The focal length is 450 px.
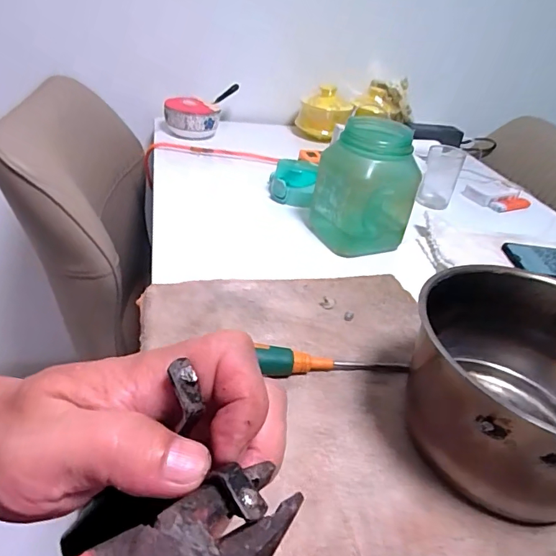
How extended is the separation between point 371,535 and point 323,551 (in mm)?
32

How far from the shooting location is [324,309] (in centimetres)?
47.7

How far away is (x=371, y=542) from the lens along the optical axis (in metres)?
0.285

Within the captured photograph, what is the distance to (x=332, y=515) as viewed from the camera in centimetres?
29.8

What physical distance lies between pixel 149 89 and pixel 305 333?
0.861m

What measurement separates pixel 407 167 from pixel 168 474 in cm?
47.2

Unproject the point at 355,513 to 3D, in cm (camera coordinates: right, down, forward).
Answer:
(5.1, 15.5, 30.0)

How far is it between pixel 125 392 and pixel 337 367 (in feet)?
0.864

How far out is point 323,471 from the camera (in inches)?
12.68

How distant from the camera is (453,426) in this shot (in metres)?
0.292

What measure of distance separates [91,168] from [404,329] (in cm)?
65.2

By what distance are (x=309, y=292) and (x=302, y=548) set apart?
0.879 feet

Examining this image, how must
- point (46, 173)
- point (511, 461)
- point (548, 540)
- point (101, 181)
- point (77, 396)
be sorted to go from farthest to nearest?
point (101, 181), point (46, 173), point (548, 540), point (511, 461), point (77, 396)

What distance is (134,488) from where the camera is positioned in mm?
150

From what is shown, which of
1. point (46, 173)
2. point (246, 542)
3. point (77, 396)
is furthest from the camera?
point (46, 173)

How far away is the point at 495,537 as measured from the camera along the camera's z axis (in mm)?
300

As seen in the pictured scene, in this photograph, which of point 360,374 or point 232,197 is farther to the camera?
point 232,197

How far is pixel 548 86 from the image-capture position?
983mm

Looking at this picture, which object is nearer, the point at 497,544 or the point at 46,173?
the point at 497,544

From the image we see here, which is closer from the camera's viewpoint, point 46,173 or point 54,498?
point 54,498

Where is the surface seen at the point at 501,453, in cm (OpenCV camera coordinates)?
(13.5, 10.6, 27.3)

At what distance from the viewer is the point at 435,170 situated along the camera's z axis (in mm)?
809

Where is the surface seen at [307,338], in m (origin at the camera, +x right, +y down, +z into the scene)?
(0.029, 0.058, 0.435)
